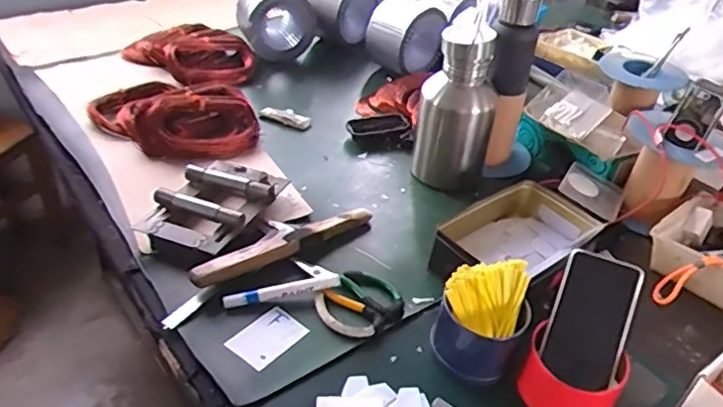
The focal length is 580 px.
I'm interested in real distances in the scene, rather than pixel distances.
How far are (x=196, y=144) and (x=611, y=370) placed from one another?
687mm

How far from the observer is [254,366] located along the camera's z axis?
64.7cm

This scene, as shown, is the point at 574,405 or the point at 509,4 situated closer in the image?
the point at 574,405

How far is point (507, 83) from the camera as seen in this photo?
3.119 feet

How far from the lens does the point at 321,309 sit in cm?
71.7

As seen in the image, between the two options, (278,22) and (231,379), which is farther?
(278,22)

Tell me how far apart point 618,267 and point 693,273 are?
0.640 ft

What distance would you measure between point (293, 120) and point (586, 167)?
0.53 metres

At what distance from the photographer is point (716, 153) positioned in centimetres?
85.5

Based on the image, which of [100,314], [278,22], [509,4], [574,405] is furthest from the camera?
[100,314]

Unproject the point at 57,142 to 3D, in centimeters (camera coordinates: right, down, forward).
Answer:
(-50.2, -10.1, 96.1)

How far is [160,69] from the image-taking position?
1242 mm

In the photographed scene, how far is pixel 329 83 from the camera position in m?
1.33

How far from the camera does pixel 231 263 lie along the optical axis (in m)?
0.73

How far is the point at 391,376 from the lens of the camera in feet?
2.16

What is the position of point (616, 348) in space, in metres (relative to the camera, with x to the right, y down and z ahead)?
(0.273, 0.154, 0.620)

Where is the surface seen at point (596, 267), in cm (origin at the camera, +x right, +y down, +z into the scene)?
(26.5, 7.2, 65.4)

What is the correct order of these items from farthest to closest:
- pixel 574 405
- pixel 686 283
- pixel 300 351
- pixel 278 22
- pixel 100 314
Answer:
pixel 100 314 → pixel 278 22 → pixel 686 283 → pixel 300 351 → pixel 574 405

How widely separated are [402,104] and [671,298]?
23.33 inches

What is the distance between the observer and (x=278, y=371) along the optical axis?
0.64m

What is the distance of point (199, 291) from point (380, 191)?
35.3 centimetres

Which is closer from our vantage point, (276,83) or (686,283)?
(686,283)

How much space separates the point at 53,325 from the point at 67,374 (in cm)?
21.0
